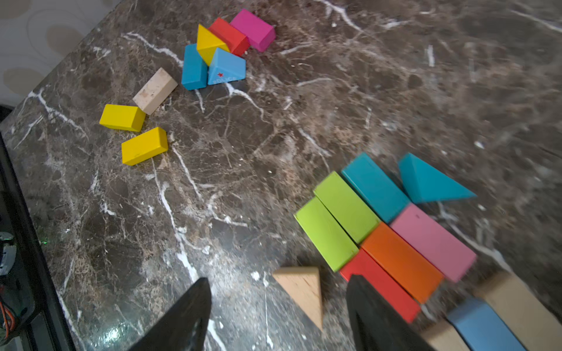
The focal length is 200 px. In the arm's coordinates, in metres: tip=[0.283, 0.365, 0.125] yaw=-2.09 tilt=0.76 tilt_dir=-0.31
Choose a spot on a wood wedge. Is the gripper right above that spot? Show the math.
Wood wedge: pixel (301, 288)
Going straight down, the gripper lands at: (302, 259)
Gap right in the picture ~ 0.002 m
Gap up in the picture ~ -0.018 m
Picture right, in the arm's axes = (cos(yaw), sin(yaw)) = (cos(-2.09), sin(-2.09)) = (-0.496, -0.868)
Picture up, in the arm's axes = (-sin(yaw), cos(yaw)) = (0.868, -0.496)
Move = gap right * picture right + gap up * picture up = 0.002 * (-0.496, -0.868) + (-0.018) * (0.868, -0.496) = (-0.017, 0.007) m
New position = tip + move = (0.283, 0.365) + (-0.017, 0.007) = (0.266, 0.372) m
Distance to move = sqrt((-0.017)**2 + 0.007**2) = 0.018 m
Lined up (within 0.02 m)? 0.018 < 0.02, so yes
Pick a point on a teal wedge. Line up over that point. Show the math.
Teal wedge: pixel (425, 182)
Going straight down, the gripper lands at: (302, 259)
Gap right in the picture ~ 0.109 m
Gap up in the picture ~ 0.063 m
Picture right, in the arm's axes = (cos(yaw), sin(yaw)) = (cos(-2.09), sin(-2.09)) = (-0.496, -0.868)
Picture up, in the arm's axes = (-sin(yaw), cos(yaw)) = (0.868, -0.496)
Move = gap right * picture right + gap up * picture up = 0.109 * (-0.496, -0.868) + 0.063 * (0.868, -0.496) = (0.001, -0.126) m
New position = tip + move = (0.283, 0.365) + (0.001, -0.126) = (0.284, 0.239) m
Distance to move = sqrt(0.001**2 + (-0.126)**2) = 0.126 m
Already lined up (within 0.02 m)? 0.126 >= 0.02, so no
